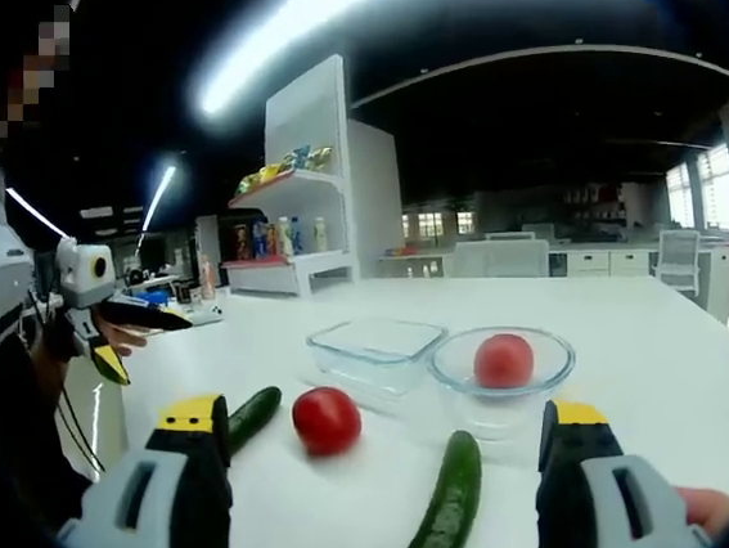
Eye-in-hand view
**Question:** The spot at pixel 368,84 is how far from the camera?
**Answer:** 271.8 cm

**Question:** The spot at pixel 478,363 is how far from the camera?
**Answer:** 28.8 cm

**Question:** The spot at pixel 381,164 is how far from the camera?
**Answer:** 362.4 cm

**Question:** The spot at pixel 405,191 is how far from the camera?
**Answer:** 421.3 cm

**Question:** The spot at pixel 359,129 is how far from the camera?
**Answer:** 328.3 cm

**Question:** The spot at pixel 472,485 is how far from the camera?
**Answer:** 13.4 cm

